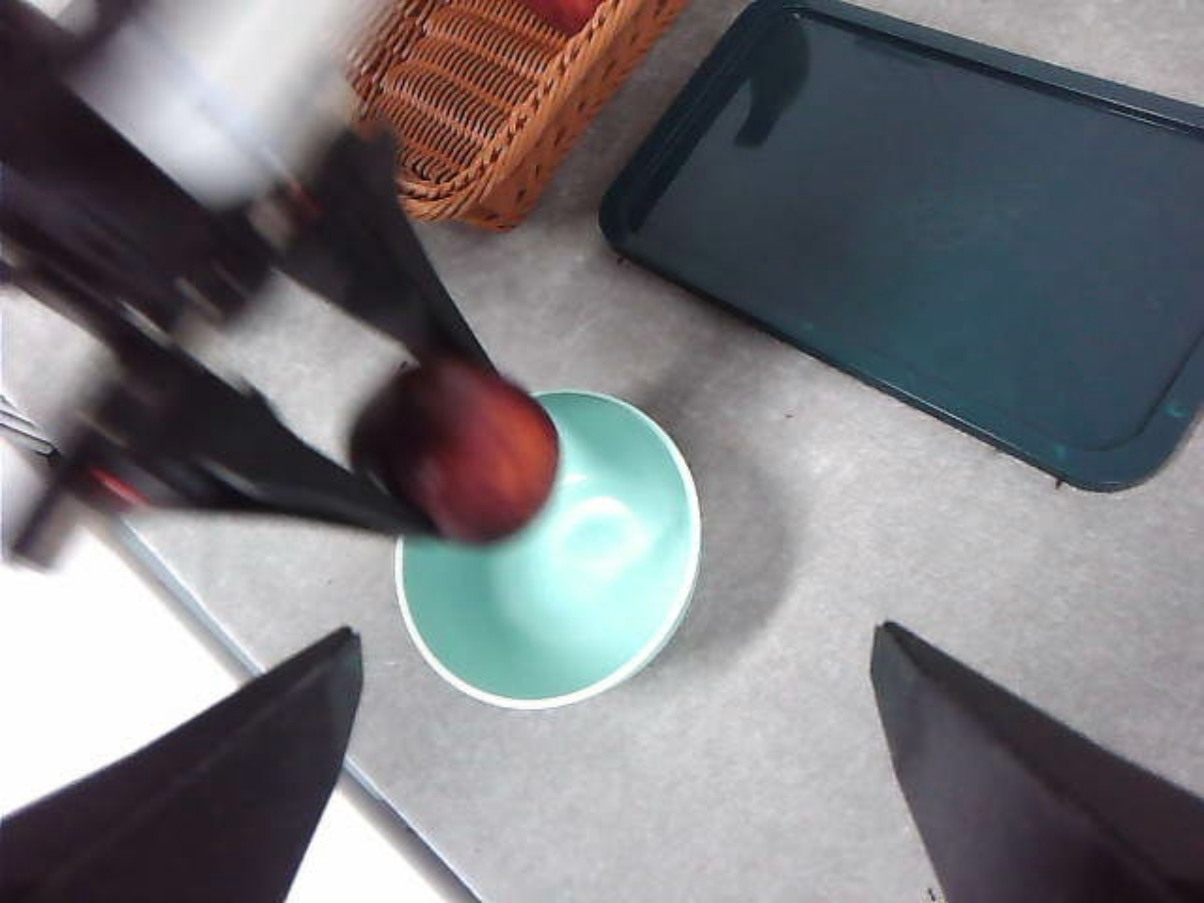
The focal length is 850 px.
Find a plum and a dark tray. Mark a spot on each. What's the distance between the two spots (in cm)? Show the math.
Plum: at (458, 448), depth ~ 22.4 cm
Dark tray: at (922, 245), depth ~ 36.2 cm
Offset across the image ~ 19.3 cm
Depth offset = 36.2 - 22.4 = 13.8 cm
Distance = sqrt(offset across the image**2 + depth offset**2) = sqrt(19.3**2 + 13.8**2) = 23.7 cm
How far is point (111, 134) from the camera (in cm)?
16.2
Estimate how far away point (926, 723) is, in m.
0.103
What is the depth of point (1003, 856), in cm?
8.9
